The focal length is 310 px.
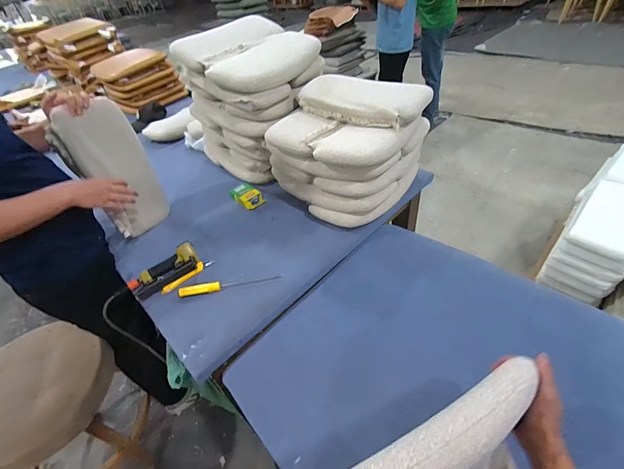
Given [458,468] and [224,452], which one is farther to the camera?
[224,452]

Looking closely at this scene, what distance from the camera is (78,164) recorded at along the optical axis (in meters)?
0.971

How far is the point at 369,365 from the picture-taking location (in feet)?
2.611

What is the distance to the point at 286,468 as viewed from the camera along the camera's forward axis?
63.1 cm

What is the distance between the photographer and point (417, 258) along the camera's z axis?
0.926 metres

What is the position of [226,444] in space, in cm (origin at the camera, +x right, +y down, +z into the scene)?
(-36.2, 88.7, 132.8)

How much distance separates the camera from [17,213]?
0.728m

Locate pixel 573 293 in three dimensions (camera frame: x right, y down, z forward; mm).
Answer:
(983, 220, 1182)

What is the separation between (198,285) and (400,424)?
63.0 centimetres

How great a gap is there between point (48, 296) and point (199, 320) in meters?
0.545

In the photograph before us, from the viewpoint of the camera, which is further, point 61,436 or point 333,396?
point 61,436

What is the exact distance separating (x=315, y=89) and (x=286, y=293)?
2.435 ft

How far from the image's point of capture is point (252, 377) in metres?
0.766

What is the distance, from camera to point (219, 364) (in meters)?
0.785

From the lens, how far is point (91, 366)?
1032 mm

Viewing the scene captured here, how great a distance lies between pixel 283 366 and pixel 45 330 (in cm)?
90.6

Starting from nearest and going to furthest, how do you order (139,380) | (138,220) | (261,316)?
1. (261,316)
2. (138,220)
3. (139,380)

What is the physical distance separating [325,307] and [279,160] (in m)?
0.534

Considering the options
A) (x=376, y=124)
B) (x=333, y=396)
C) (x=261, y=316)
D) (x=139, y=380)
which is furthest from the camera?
(x=139, y=380)

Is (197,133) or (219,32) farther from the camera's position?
(197,133)

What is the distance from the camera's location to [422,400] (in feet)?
2.439

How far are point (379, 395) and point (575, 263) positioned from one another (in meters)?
0.925

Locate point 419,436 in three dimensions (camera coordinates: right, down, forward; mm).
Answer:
(120, 224, 349)
